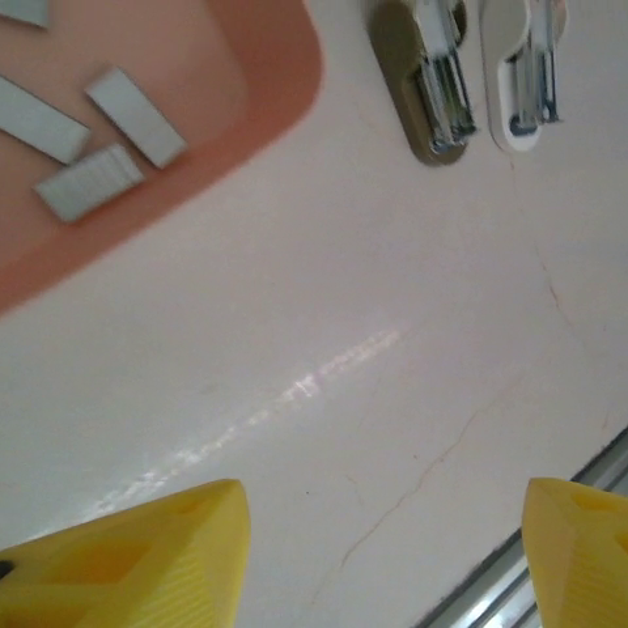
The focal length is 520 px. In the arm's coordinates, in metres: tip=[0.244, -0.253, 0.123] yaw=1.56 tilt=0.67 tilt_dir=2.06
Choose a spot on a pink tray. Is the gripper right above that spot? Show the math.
Pink tray: at (229, 68)
Spot straight below the gripper: (212, 377)
Gap right in the image ≈ 0.011 m
Gap up in the image ≈ 0.104 m
Image right, in the arm's axes = (cos(yaw), sin(yaw)) = (cos(1.56), sin(1.56)) = (0.011, 1.000)
Image up, in the arm's axes = (-sin(yaw), cos(yaw)) = (-1.000, 0.011)
Move = gap right · image right + gap up · image up = 0.011 · (0.011, 1.000) + 0.104 · (-1.000, 0.011) = (-0.104, 0.012) m
Target = tip + move = (0.244, -0.253) + (-0.104, 0.012) = (0.140, -0.241) m
Length of the move = √((-0.104)² + 0.012²) = 0.105 m
Lined up (within 0.02 m)? 0.105 ≥ 0.02, so no
